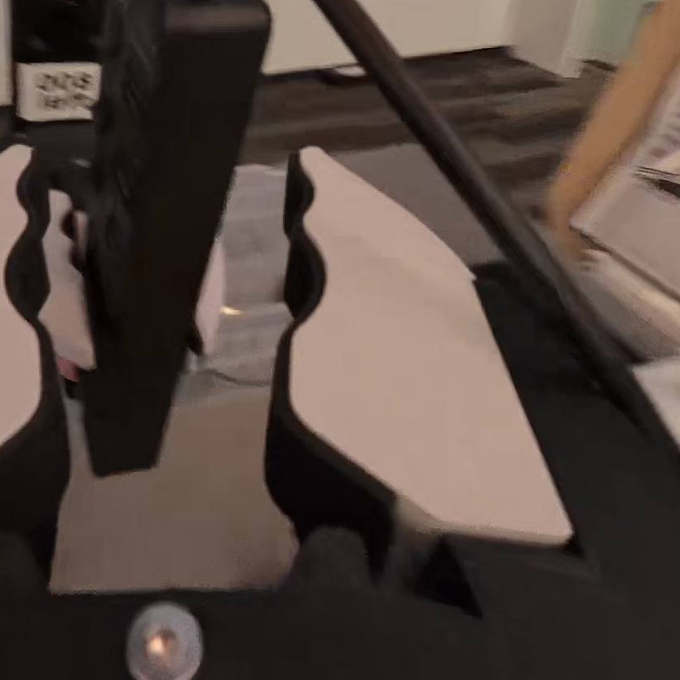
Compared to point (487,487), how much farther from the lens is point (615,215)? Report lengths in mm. ~408 mm
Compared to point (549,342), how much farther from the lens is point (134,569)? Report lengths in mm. ~338 mm
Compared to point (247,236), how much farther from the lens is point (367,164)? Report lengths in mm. ~221 mm
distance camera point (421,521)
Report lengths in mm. ~72 mm
